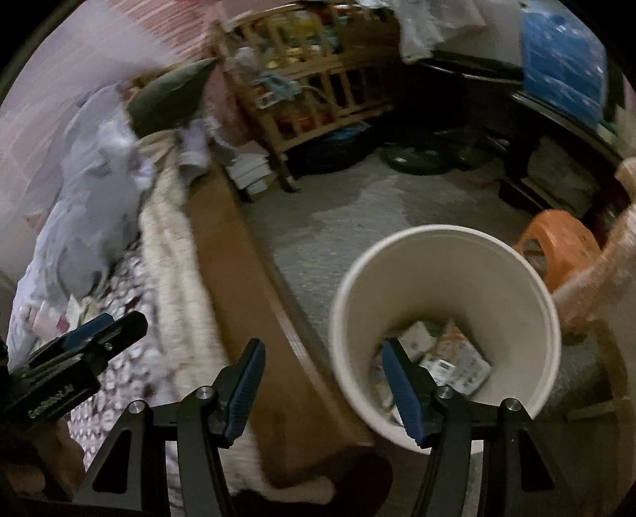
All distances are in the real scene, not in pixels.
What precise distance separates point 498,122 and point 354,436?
4.376 feet

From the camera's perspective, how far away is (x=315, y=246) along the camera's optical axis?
84.1 centimetres

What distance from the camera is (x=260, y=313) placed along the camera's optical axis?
0.628ft

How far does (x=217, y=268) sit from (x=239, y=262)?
2.7 cm

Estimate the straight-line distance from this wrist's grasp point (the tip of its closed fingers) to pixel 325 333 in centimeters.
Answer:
54.7

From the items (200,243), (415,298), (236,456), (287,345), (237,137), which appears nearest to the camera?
(236,456)

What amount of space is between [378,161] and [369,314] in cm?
95.9

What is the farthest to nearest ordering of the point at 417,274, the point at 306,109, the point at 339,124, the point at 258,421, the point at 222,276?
the point at 339,124, the point at 306,109, the point at 417,274, the point at 222,276, the point at 258,421

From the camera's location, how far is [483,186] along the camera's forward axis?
2.599 ft

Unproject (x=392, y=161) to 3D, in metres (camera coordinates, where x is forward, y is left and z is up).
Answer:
(0.960, -0.320, 0.537)

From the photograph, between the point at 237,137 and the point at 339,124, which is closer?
the point at 339,124

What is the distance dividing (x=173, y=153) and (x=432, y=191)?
2.874 ft

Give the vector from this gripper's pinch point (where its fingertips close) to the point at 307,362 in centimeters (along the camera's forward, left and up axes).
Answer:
(3.0, 0.9, -1.7)

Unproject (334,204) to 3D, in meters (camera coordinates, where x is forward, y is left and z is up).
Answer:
(0.937, -0.058, 0.308)

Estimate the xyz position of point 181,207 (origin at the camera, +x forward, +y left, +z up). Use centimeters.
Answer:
(33.3, 22.1, 12.0)

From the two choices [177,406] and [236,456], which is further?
[236,456]

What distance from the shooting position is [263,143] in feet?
3.446

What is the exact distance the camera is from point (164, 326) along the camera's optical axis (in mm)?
171

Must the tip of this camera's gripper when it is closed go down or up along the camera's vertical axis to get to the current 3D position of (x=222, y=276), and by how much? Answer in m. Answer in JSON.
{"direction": "up", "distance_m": 0.042}

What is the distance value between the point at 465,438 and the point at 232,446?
131 mm

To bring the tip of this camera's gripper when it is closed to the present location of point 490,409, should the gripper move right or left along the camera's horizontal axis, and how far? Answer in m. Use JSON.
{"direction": "right", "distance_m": 0.061}

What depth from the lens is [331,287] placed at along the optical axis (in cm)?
74.0

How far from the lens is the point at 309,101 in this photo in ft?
2.596

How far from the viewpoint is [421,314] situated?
41.9cm

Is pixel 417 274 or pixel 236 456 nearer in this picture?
pixel 236 456

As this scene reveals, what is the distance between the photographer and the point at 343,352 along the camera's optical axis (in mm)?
229

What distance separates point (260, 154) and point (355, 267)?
3.163 feet
